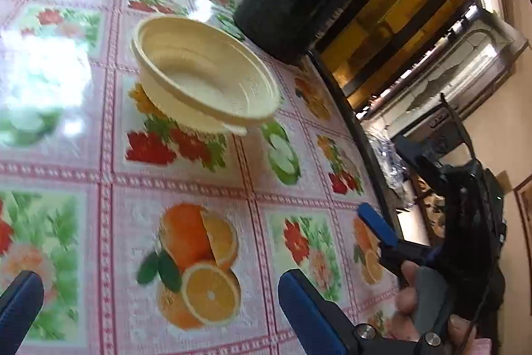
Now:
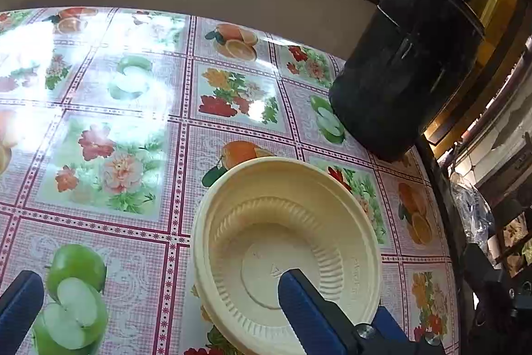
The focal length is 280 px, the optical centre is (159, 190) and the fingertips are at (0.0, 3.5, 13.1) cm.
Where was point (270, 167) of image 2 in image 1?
[181, 24]
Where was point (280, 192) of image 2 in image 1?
[189, 45]
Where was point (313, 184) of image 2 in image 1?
[213, 39]
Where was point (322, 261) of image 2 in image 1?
[228, 94]
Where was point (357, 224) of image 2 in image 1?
[251, 62]
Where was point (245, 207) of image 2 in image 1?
[164, 51]
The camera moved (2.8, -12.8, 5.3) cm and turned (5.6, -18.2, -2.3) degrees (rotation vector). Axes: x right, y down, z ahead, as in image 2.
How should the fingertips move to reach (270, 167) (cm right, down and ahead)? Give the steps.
Same point in image 1: (181, 24)
Lens distortion: too large to triangulate
Depth ~ 19.0 cm
Right of the camera ~ 8.0 cm
Down from the camera ~ -1.6 cm
Offset = (right, down, depth) - fingertips = (8.0, -1.6, 19.0) - (0.0, 3.5, 13.1) = (8.0, -5.1, 5.9) cm
Between the fingers? no
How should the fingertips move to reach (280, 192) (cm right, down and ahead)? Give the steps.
Same point in image 1: (189, 45)
Lens distortion: too large to triangulate
Depth ~ 20.2 cm
Right of the camera ~ 9.3 cm
Down from the camera ~ 0.2 cm
Offset = (right, down, depth) - fingertips = (9.3, 0.2, 20.2) - (0.0, 3.5, 13.1) = (9.3, -3.3, 7.1) cm
Between the fingers? no
